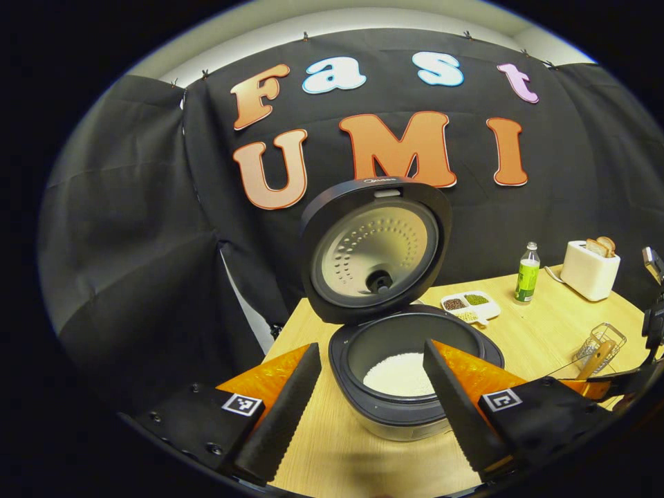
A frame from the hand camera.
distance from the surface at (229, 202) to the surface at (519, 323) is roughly 1140 mm
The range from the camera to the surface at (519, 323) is 391 mm.
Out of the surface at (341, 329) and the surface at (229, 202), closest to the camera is the surface at (341, 329).
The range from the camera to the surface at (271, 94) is 639 mm.
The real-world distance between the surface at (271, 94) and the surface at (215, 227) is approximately 684 mm.
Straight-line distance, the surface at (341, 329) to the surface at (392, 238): 198 mm.
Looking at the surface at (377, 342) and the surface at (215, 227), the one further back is the surface at (215, 227).
